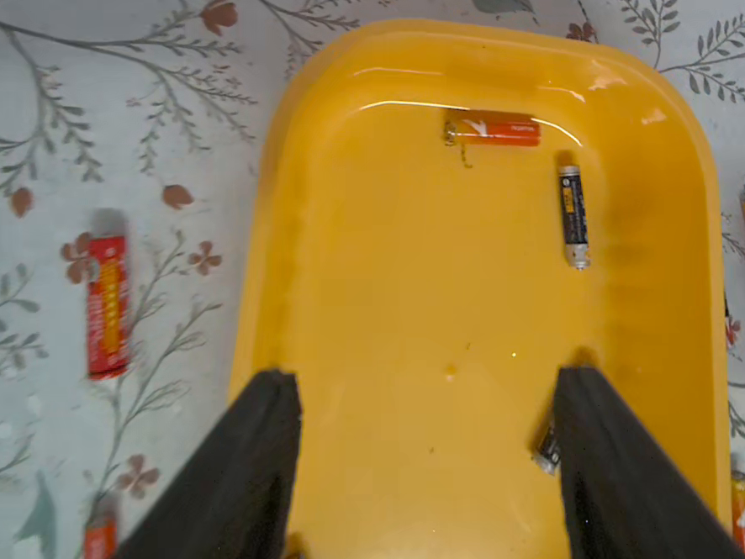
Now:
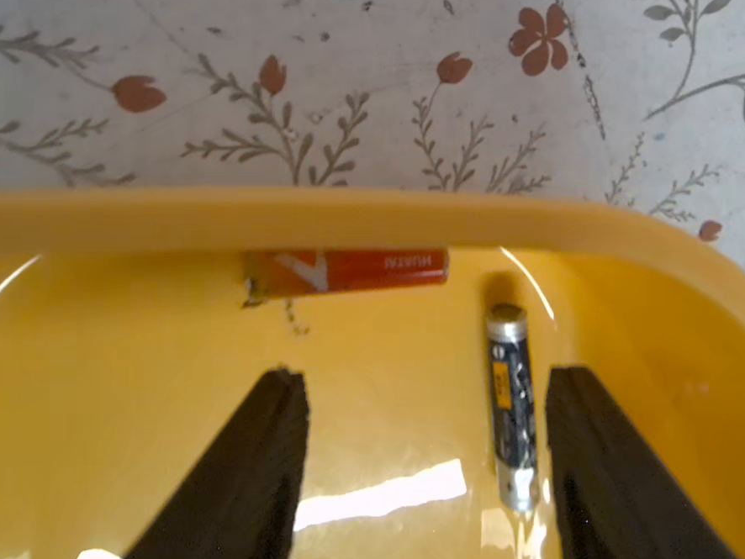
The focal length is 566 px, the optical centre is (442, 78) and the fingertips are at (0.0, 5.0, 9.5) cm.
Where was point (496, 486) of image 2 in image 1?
[566, 256]
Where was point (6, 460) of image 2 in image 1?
[347, 195]
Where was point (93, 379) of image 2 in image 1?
[383, 166]
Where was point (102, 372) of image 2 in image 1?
[386, 164]
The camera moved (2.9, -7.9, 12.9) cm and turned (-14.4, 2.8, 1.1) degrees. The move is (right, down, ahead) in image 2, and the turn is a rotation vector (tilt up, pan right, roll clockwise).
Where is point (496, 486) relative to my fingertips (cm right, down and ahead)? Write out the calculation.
Match in image 1: (566, 256)
Lens distortion: small
Without the rotation = (566, 256) rotated by (14.4, -2.8, -1.1) degrees = (534, 105)
Shift in y = 105 - 486 = -381 px
Pixels from centre = 105 - 78 = 27 px
Depth = (focal length · move down - pixels from centre · move ahead) / shift = (566 · (-7.9) - 27 · 12.9) / (-381) = (-4471.4 - 348.3) / (-381) = -4819.7 / (-381) = 12.7 cm
Right of the camera ≈ 1.2 cm
Down from the camera ≈ 8.6 cm
Offset = (right, down, depth) - fingertips = (1.2, 8.6, 12.7) - (0.0, 5.0, 9.5) = (1.2, 3.6, 3.2) cm
Between the fingers? no
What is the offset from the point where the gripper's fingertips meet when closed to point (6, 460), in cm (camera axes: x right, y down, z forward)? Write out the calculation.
Match in image 1: (347, 195)
Lens distortion: small
Without the rotation = (347, 195) rotated by (14.4, -2.8, -1.1) degrees = (321, 54)
Shift in y = 54 - 460 = -406 px
Pixels from centre = 54 - 78 = -24 px
Depth = (focal length · move down - pixels from centre · move ahead) / shift = (566 · (-7.9) - (-24) · 12.9) / (-406) = (-4471.4 - (-309.6)) / (-406) = -4161.8 / (-406) = 10.3 cm
Right of the camera ≈ -8.0 cm
Down from the camera ≈ 6.6 cm
Offset = (right, down, depth) - fingertips = (-8.0, 6.6, 10.3) - (0.0, 5.0, 9.5) = (-8.0, 1.6, 0.8) cm
Between the fingers? no
